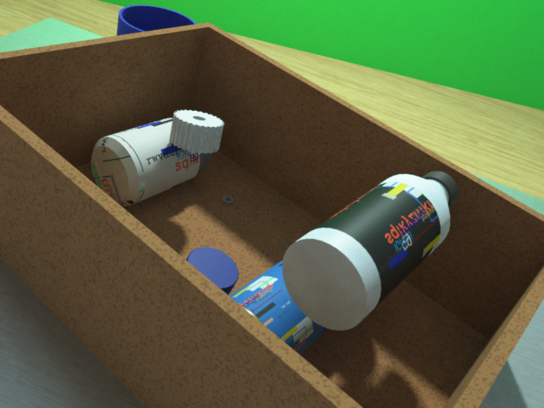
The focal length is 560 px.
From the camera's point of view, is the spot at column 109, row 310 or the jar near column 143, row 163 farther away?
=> I'd go with the jar near column 143, row 163.
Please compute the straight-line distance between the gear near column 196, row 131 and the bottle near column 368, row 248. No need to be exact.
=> Somewhere around 0.20 m.
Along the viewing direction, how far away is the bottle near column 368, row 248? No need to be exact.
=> It's 0.31 m away.
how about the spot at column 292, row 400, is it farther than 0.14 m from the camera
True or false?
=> true
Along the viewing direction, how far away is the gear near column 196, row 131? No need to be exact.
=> Approximately 0.45 m.
